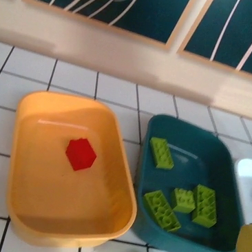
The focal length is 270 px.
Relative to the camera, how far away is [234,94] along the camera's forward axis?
72.1 centimetres

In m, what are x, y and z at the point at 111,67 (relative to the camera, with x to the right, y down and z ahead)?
(-0.036, -0.138, 0.656)

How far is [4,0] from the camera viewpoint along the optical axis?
540mm

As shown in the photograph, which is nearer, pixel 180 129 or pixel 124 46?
pixel 180 129

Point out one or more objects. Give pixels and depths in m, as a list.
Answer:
- orange tub (37, 200): 0.369 m
- teal tub (209, 165): 0.541 m

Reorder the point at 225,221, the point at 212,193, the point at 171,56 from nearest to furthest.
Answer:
the point at 225,221, the point at 212,193, the point at 171,56

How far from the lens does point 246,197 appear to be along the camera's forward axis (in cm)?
54.1

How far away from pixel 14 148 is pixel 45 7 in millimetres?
348

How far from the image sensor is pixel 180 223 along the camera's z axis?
1.435 ft

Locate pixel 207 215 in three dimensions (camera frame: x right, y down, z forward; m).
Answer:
(0.131, 0.144, 0.447)

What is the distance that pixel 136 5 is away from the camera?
56.3 cm

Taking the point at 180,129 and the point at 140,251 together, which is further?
the point at 180,129

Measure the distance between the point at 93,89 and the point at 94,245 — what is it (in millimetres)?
343

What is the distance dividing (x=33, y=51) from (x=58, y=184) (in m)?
0.353

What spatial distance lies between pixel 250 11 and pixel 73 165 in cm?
46.7

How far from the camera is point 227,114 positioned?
743 mm

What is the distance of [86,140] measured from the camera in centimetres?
43.9

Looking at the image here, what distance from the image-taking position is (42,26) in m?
0.580
